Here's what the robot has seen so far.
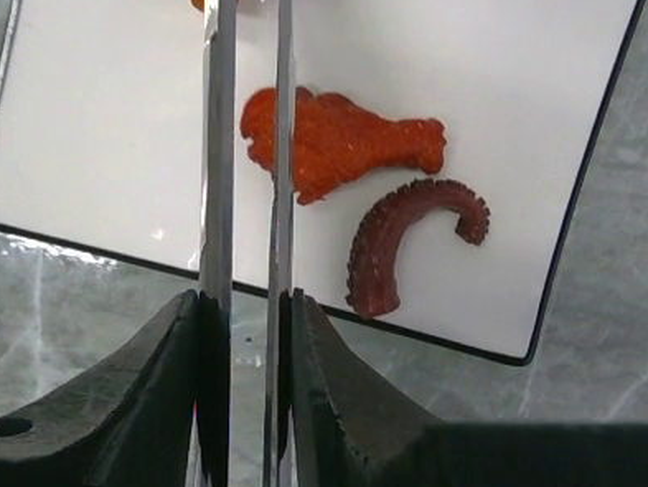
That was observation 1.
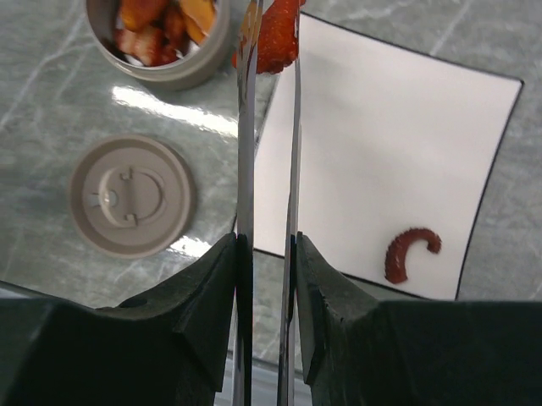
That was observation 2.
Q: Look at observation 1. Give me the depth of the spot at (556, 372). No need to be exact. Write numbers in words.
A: Two hundred seventy-nine millimetres
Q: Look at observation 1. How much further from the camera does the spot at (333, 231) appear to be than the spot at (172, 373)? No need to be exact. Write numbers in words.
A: One hundred thirty-four millimetres
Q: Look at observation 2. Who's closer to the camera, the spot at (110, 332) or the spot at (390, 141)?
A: The spot at (110, 332)
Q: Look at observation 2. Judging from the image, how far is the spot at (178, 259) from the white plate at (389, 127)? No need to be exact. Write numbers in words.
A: Two hundred thirty-four millimetres
